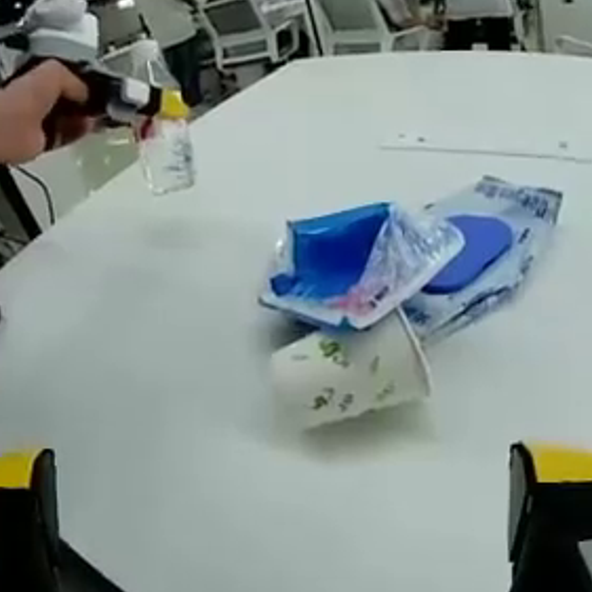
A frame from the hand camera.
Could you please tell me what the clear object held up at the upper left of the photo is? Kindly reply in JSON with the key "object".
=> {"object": "clear plastic bottle"}
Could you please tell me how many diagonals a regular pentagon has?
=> A regular pentagon has five diagonals.
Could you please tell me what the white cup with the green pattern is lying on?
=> The cup is lying on the white table.
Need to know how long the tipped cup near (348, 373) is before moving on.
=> About 8.6 cm
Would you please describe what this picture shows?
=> A paper cup on its side, a crumpled blue and white package and a wipes-style packet with a blue lid lie together on a white table, while a hand-held gripper holds a clear bottle at the upper left and chairs stand in the background.
